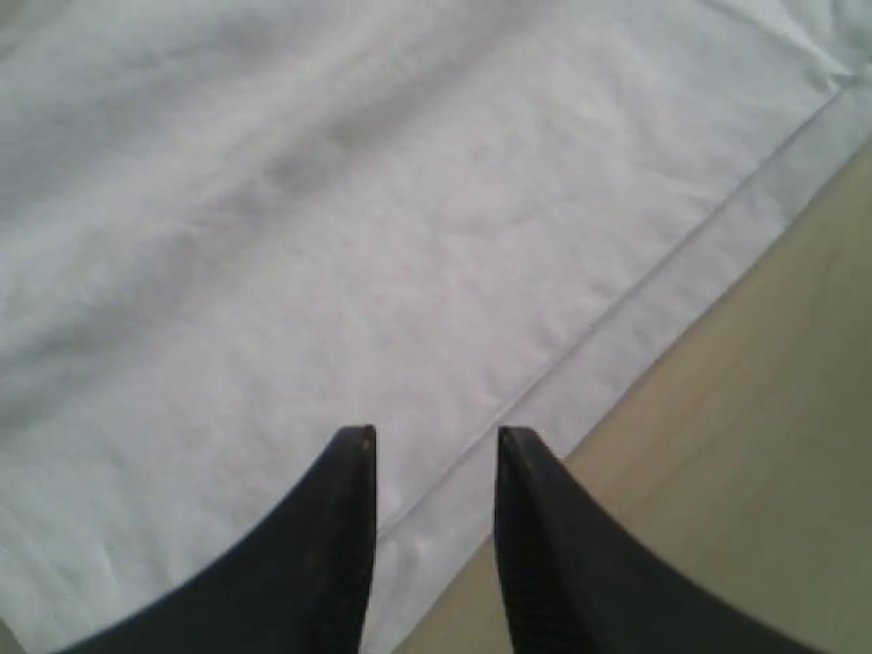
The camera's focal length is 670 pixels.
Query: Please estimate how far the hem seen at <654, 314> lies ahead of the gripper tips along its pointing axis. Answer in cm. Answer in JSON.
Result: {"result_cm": 8.4}
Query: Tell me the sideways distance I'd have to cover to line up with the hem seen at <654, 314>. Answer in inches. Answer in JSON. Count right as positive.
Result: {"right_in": 2.5}
